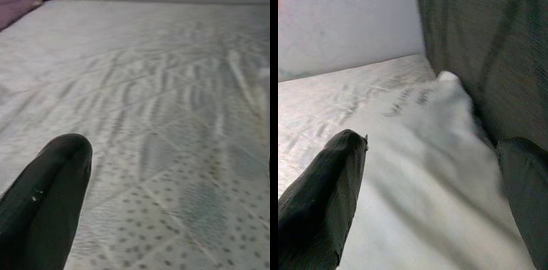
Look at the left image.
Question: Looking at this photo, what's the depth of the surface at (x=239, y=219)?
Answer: 39 centimeters.

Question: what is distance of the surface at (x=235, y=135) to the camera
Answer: Depth: 53 centimeters.

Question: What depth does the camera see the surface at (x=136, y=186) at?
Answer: Roughly 44 centimeters.

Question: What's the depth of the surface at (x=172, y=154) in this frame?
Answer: Approximately 50 centimeters.

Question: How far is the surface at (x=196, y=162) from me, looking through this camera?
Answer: 48 centimeters.

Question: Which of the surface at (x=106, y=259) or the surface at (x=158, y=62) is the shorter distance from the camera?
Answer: The surface at (x=106, y=259) is closest.

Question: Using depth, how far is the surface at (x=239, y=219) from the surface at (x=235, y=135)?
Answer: About 19 centimeters.

